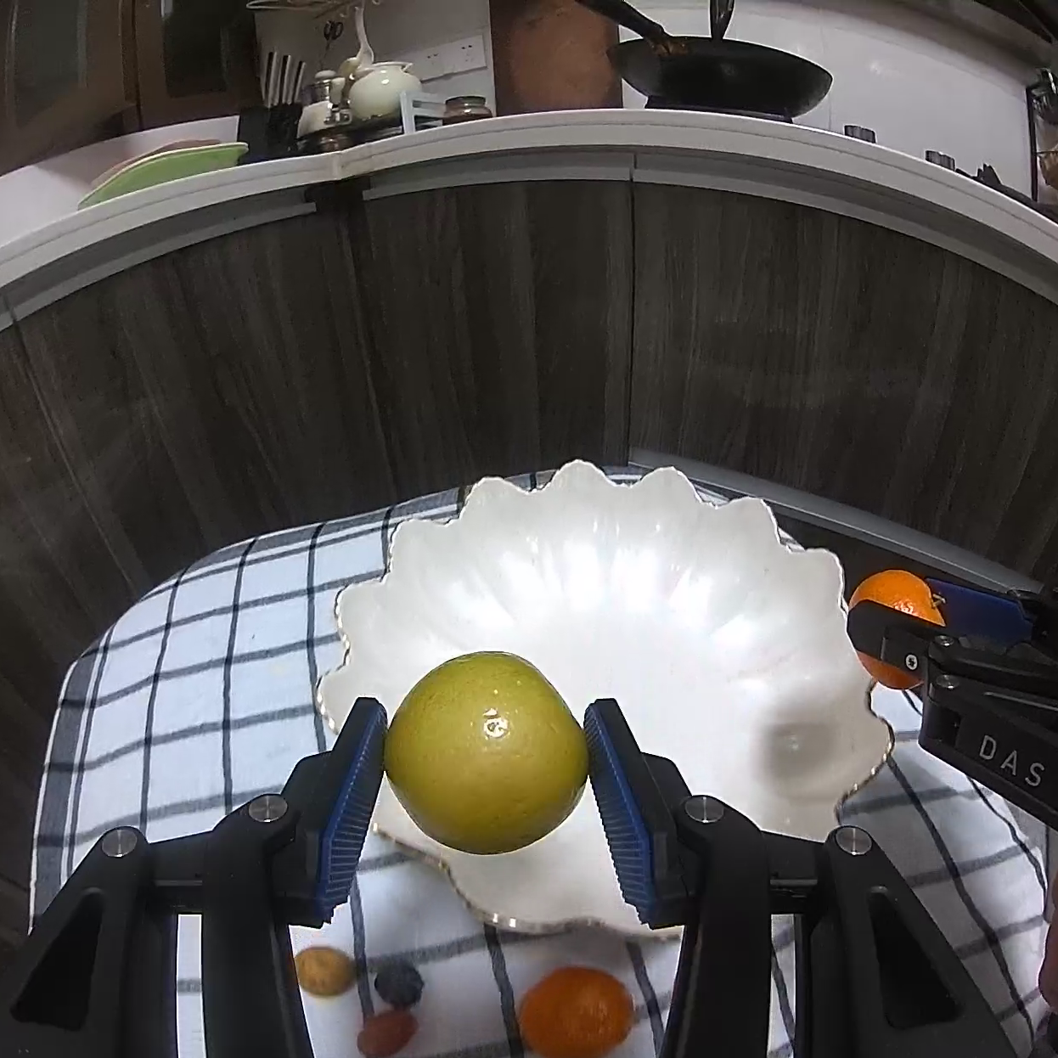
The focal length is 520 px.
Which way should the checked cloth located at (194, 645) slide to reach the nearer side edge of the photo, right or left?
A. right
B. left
B.
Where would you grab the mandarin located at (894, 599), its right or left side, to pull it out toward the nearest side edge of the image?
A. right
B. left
A.
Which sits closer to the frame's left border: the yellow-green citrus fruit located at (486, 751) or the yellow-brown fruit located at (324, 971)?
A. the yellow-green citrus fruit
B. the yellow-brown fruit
B.
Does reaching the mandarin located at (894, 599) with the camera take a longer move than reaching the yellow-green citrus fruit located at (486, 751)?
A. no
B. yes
B.
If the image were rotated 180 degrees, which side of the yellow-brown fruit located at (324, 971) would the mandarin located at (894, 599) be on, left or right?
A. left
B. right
A.
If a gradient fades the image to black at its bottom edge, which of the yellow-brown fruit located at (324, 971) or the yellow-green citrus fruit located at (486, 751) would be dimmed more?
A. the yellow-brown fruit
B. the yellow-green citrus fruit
A.
